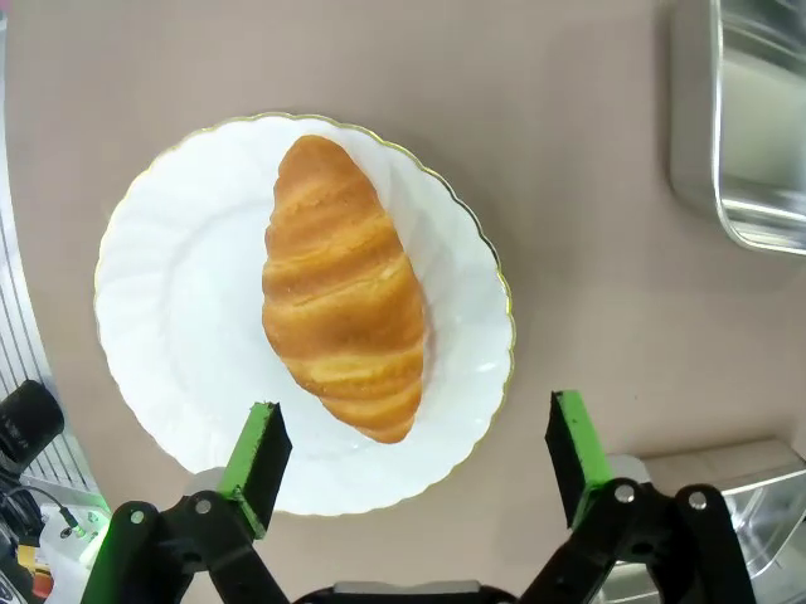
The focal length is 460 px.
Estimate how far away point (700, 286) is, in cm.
21.3
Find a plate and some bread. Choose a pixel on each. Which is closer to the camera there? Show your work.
Plate: pixel (163, 313), depth ≈ 22.4 cm
Bread: pixel (343, 303), depth ≈ 17.1 cm
Compare the depths: 17.1 < 22.4
Closer: bread
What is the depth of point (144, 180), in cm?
18.8
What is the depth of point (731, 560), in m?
0.06
